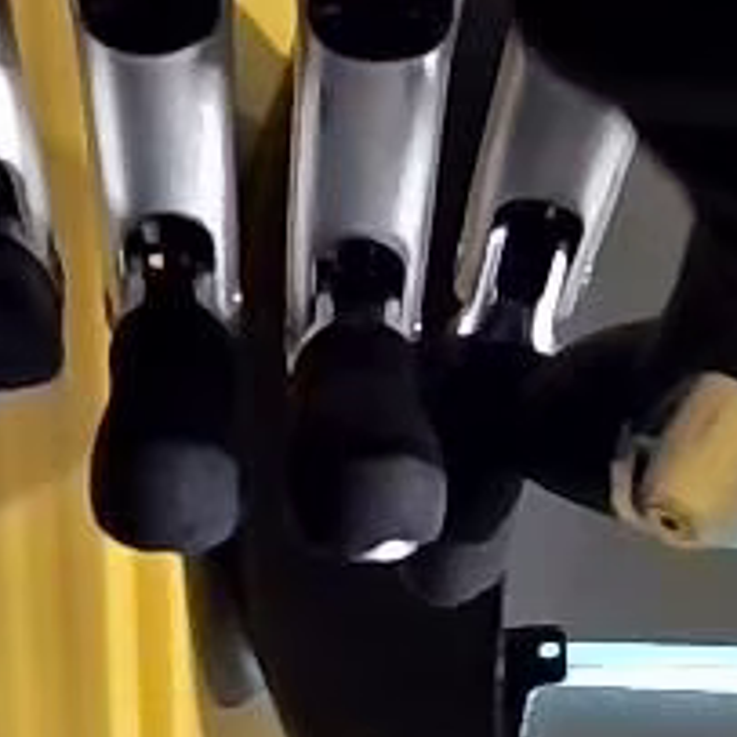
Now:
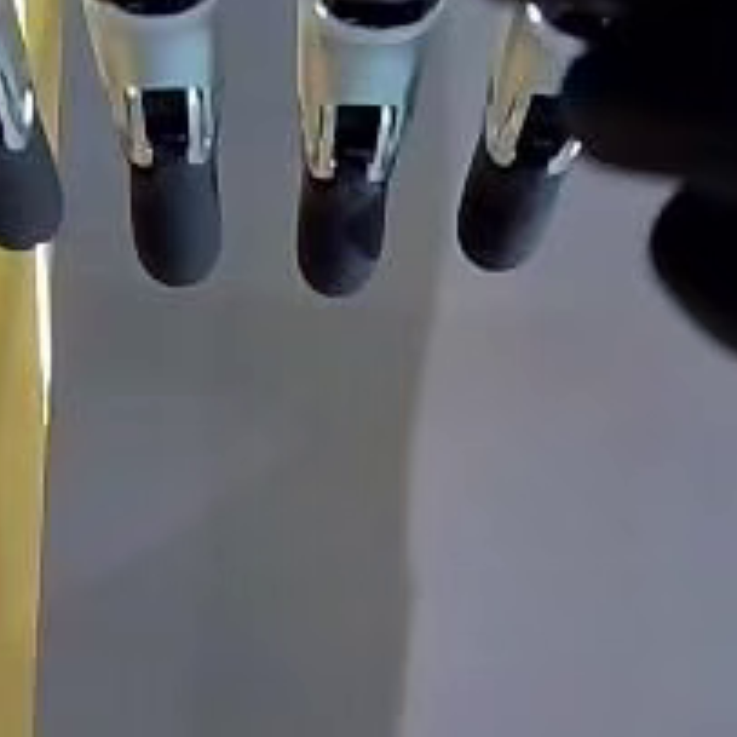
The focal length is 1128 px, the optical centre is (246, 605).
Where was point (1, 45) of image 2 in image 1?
moved
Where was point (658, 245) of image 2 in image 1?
on the gripper
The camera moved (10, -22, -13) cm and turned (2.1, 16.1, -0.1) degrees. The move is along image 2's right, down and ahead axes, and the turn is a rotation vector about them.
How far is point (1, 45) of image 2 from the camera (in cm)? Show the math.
Match in image 1: it moved, so can't triangulate
Depth ≈ 14.1 cm
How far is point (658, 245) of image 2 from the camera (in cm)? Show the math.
Match in image 1: it moves with the camera, so can't triangulate
Depth ≈ 7.0 cm
